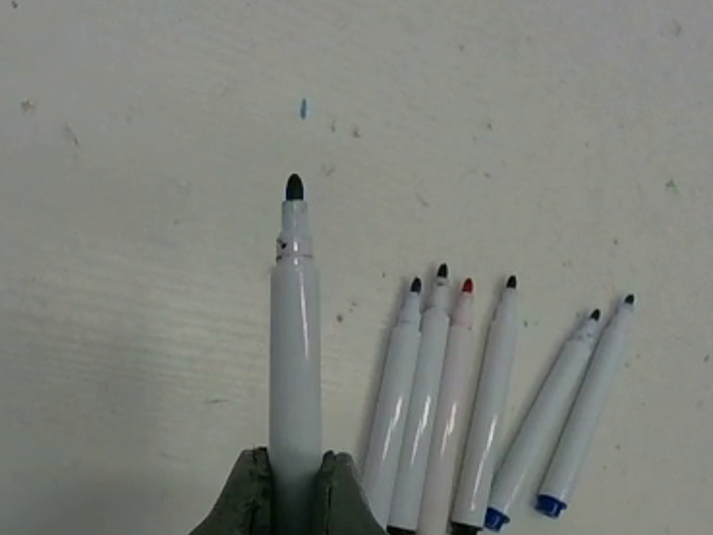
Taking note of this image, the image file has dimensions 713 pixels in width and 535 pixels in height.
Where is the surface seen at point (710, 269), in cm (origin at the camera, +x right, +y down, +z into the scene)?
(14.3, 0.1, 30.6)

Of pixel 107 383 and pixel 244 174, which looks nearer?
pixel 107 383

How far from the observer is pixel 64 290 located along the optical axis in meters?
0.193

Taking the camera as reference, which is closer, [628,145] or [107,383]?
[107,383]

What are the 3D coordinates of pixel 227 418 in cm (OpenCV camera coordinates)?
(-3.6, 4.2, 20.5)

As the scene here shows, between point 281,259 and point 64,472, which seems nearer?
point 281,259

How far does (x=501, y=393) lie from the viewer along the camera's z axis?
24.1 cm

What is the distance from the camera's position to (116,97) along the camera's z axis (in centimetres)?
20.8

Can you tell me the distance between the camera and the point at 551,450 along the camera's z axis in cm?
25.4

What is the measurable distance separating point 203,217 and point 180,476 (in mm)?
72

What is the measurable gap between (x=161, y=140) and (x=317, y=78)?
0.179 feet

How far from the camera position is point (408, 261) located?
0.241 meters

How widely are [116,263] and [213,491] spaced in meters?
0.066

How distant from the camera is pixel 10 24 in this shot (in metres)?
0.199

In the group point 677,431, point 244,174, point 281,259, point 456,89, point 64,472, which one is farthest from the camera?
point 677,431

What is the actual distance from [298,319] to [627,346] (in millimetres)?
186

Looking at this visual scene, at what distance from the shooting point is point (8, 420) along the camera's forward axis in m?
0.181

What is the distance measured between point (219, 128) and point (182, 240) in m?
0.035

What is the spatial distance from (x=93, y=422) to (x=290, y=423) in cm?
8.5

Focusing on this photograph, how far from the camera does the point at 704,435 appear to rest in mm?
289

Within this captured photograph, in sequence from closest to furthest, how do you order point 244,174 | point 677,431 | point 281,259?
1. point 281,259
2. point 244,174
3. point 677,431

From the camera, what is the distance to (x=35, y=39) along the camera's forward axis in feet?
0.662

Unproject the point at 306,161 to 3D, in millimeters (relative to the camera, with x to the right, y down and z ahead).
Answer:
(-15, -31, 231)
